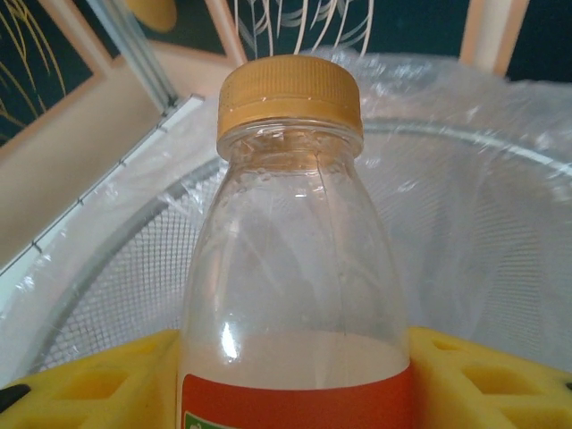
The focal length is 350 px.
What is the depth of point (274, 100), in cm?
8.1
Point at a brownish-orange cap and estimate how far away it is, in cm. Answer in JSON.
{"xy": [298, 87], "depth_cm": 8.2}
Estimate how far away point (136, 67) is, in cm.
69.3
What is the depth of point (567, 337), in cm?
16.1
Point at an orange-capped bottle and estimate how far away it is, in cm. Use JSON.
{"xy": [295, 330], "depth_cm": 6.7}
